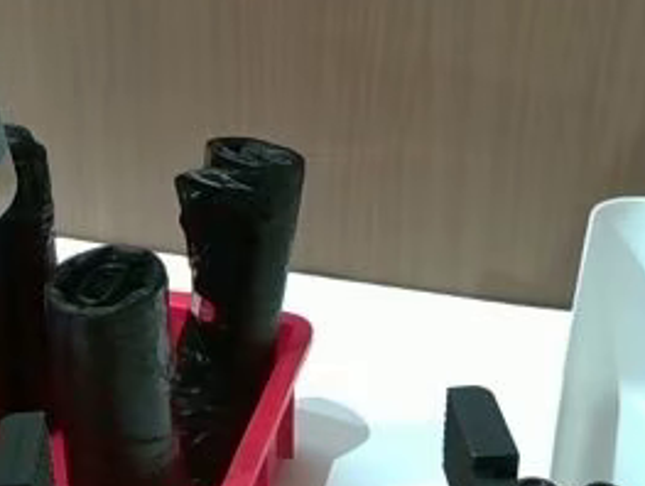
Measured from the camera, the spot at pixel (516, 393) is 553 millimeters away.
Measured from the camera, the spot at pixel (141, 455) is 342 millimeters away.
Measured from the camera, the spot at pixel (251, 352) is 444 millimeters away.
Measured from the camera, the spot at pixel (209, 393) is 448 millimeters away.
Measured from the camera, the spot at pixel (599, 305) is 513 millimeters away.
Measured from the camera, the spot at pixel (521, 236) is 617 millimeters away.
